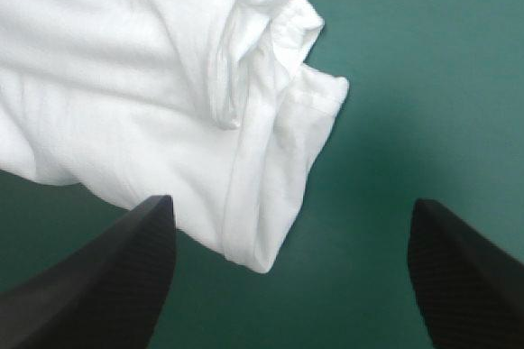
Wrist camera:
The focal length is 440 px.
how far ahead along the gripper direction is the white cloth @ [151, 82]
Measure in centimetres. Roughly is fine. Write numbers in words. Eleven centimetres.
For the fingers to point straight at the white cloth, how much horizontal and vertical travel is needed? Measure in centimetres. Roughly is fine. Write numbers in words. Seven centimetres left; one centimetre up.
